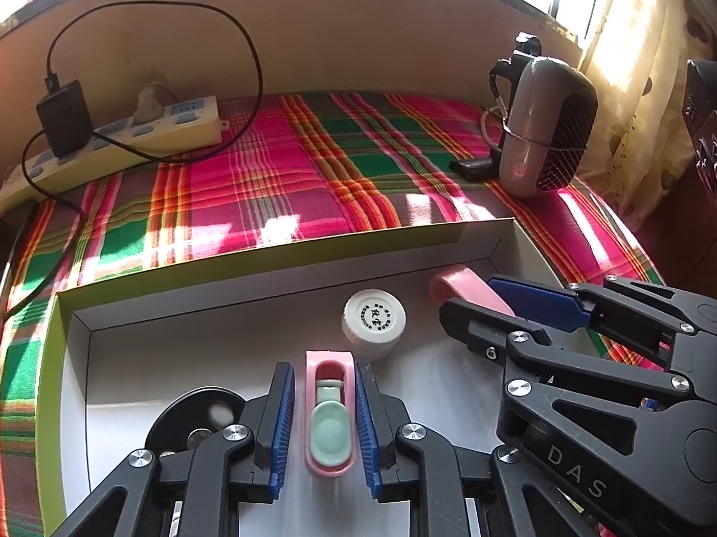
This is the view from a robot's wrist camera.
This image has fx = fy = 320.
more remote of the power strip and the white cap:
power strip
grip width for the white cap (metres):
0.028
